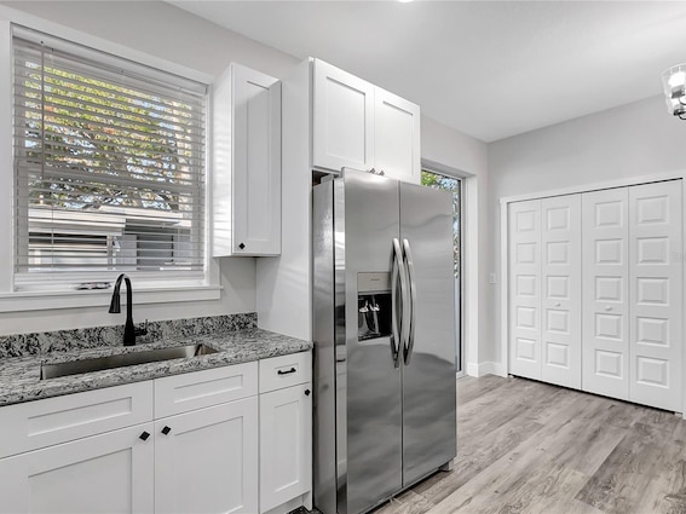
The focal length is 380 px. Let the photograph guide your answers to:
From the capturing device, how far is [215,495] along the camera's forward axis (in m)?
1.69

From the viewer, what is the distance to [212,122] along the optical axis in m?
2.33

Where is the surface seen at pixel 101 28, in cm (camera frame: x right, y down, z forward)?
(-129, -122, 198)

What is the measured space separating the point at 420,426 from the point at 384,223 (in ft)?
4.04

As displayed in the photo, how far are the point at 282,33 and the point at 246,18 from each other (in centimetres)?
26

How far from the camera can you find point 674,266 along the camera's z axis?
3397 mm

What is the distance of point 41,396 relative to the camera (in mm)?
1270

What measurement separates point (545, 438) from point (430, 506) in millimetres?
1341

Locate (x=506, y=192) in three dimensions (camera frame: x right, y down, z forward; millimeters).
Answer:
(1914, -755, 4559)

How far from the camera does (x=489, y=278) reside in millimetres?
4667

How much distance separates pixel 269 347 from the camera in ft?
6.29

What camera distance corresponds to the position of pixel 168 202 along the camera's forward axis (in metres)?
2.24

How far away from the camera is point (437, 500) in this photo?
2176mm

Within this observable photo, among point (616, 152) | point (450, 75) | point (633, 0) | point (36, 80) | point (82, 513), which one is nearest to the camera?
point (82, 513)

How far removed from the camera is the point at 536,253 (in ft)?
14.1

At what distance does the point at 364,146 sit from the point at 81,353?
1850 mm

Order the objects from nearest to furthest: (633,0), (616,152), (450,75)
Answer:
(633,0) → (450,75) → (616,152)

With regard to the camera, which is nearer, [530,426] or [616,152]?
[530,426]

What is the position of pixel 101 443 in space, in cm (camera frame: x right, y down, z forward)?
(-91, 70, 140)

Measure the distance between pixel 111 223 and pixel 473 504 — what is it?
252 centimetres

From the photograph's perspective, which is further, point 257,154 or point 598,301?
point 598,301

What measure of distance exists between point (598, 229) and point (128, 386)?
4176mm

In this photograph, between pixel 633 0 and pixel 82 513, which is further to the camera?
pixel 633 0
